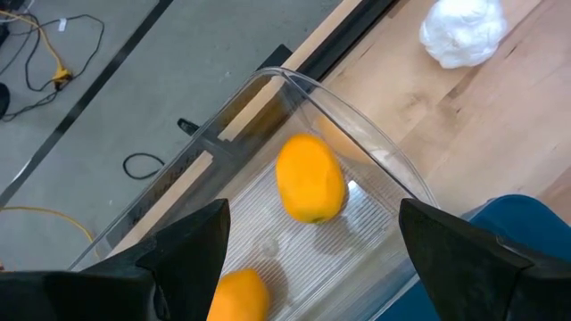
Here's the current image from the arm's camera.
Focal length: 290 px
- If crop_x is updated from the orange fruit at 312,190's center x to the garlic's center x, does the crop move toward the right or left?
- Right.
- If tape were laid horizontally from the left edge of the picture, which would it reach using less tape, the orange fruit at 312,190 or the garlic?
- The orange fruit.
